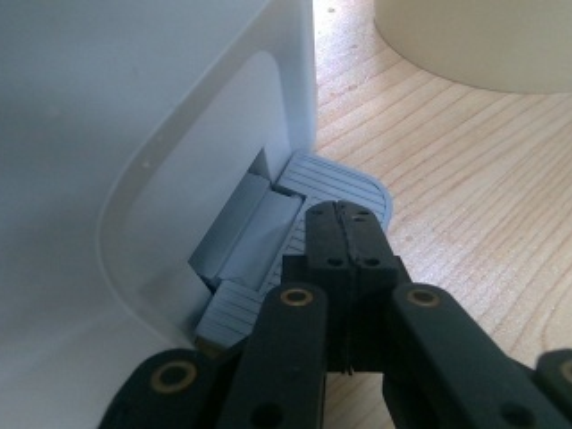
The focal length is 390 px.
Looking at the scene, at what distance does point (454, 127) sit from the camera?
0.490 ft

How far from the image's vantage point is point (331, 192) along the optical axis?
0.129 meters

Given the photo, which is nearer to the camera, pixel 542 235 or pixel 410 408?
pixel 410 408

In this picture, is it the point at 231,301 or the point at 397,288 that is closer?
the point at 397,288

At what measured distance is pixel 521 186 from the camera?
0.131m

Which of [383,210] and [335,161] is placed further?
[335,161]

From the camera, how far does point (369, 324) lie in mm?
78

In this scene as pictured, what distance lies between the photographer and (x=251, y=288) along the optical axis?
10.7 centimetres

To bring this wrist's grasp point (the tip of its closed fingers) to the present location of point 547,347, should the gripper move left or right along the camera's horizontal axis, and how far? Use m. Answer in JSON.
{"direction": "right", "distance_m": 0.059}

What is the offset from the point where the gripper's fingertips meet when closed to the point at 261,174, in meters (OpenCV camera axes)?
(-0.021, -0.021, 0.015)

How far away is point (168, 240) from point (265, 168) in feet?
0.156

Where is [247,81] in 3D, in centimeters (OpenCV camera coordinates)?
(-0.9, -3.1, 8.9)

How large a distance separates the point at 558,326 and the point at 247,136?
0.101m

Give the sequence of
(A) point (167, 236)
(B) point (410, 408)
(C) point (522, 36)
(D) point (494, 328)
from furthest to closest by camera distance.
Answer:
1. (C) point (522, 36)
2. (D) point (494, 328)
3. (A) point (167, 236)
4. (B) point (410, 408)

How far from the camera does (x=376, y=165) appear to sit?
0.473 ft

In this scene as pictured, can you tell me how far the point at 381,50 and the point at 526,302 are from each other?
12.6 centimetres

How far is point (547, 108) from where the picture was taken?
14.8 cm

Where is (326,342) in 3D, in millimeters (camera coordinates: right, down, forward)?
(7, 21, 64)

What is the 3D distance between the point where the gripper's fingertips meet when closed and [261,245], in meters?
0.021

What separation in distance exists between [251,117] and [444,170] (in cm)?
7.8

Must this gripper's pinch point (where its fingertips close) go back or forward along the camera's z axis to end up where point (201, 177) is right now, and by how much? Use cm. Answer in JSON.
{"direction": "back", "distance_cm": 2.3}

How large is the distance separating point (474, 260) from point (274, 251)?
6.3 cm

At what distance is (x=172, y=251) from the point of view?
9.0 cm

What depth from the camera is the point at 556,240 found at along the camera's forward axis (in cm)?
11.9

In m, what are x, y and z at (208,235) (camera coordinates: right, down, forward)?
(-0.024, 0.006, 0.119)

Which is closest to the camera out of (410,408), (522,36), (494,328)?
(410,408)

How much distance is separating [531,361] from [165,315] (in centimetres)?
9.6
